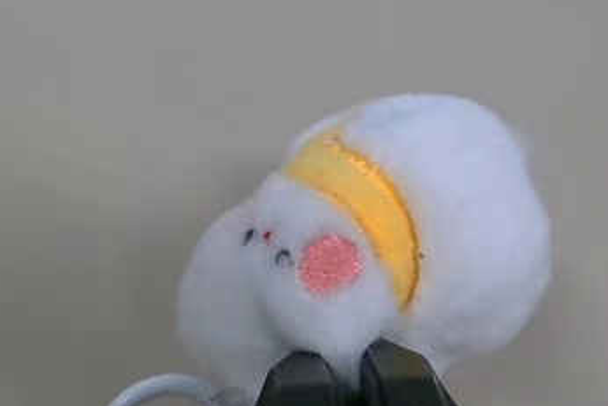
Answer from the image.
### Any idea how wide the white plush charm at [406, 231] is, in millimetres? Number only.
56

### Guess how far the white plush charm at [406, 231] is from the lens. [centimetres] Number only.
9.8

